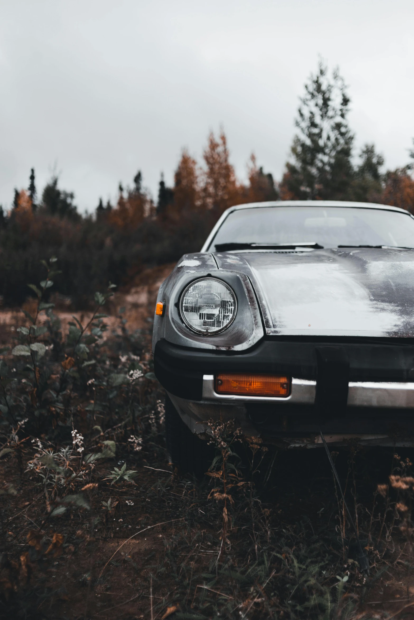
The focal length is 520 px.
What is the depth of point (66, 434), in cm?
226.0
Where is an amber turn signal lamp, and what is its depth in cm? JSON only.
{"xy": [252, 384], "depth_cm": 148.3}
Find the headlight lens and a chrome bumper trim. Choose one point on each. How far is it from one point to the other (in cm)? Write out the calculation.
Headlight lens: at (208, 305), depth ≈ 159.6 cm
Chrome bumper trim: at (295, 395), depth ≈ 146.5 cm
Offset in the image plane ≈ 35.4 cm
Depth offset = 159.6 - 146.5 = 13.1 cm
Straight-line distance = √(offset in the image plane² + depth offset²) = √(35.4² + 13.1²) = 37.7 cm
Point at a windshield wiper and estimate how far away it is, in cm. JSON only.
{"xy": [265, 246], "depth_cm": 220.3}
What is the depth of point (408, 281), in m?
1.667
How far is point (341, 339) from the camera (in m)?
1.489
